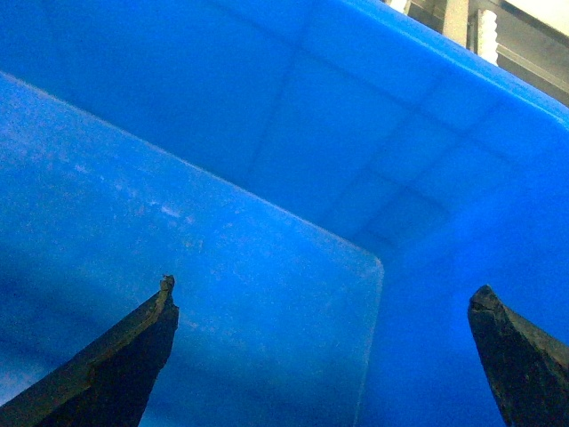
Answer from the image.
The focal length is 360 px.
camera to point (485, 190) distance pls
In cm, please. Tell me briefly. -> Point (485, 190) lies at roughly 20.1 cm from the camera.
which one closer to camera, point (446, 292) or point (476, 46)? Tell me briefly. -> The nearer to the camera, of point (446, 292) and point (476, 46), is point (446, 292).
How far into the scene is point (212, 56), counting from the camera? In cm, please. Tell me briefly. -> Measured from the camera, point (212, 56) is 18.9 cm away.
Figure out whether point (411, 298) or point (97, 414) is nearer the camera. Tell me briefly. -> Between point (97, 414) and point (411, 298), the one that comes first in depth is point (97, 414).
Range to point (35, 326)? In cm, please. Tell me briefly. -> Looking through the camera, point (35, 326) is about 20.2 cm away.
